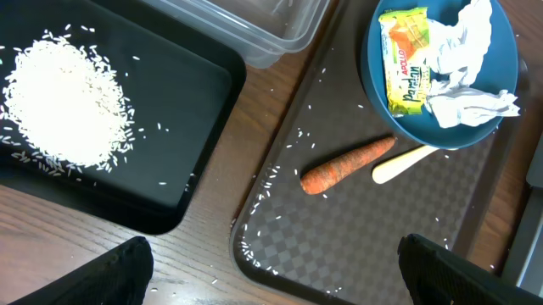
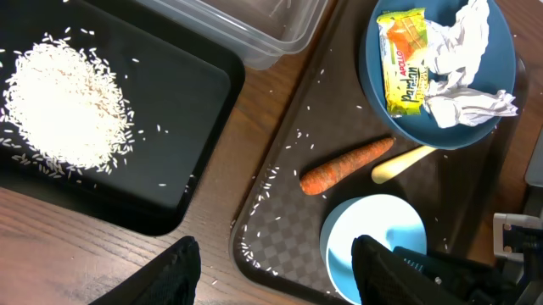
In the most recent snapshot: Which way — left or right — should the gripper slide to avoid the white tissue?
Left
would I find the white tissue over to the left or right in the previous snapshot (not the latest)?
Right
